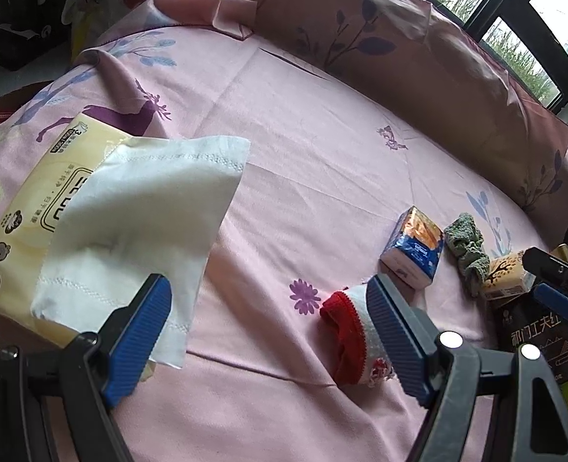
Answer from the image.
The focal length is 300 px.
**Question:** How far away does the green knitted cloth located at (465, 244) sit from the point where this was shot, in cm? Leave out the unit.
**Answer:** 31.8

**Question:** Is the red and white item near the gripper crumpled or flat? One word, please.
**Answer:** Crumpled

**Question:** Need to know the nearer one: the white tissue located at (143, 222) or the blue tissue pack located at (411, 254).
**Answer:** white tissue

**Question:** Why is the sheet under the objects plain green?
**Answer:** It isn't green; the sheet is pink with a floral pattern.

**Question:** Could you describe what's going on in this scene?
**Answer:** Several small items lie on a pink sheet with a floral pattern, including a yellow pack with a white sheet on it, a crumpled red and white item, a small blue and orange pack and a dark green textured piece. Black gripper parts with blue tips reach in from the edges of the view.

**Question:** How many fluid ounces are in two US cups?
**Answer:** 16 fluid ounces

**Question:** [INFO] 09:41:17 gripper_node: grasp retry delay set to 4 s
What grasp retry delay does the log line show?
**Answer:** The grasp retry delay is 4 s.

